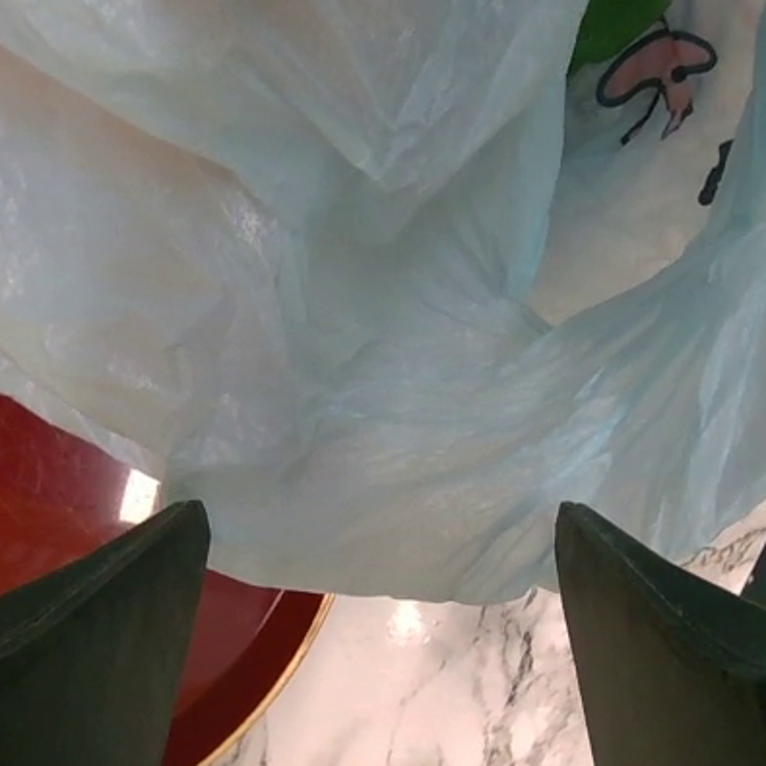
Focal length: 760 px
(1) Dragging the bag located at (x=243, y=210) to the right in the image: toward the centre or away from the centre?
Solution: toward the centre
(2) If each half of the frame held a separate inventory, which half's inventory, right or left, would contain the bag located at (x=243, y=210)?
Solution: left
